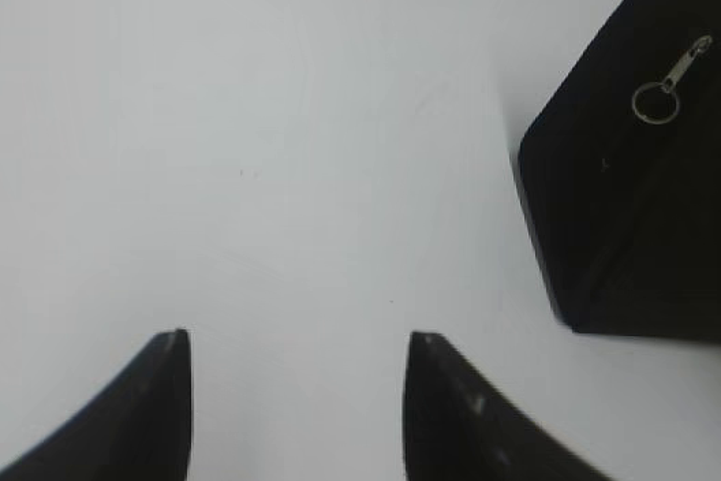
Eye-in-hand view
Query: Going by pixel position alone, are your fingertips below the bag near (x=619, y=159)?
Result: yes
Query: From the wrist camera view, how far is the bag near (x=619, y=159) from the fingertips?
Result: around 315 mm
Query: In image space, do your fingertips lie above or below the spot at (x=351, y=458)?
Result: above
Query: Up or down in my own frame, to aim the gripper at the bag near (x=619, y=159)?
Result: down
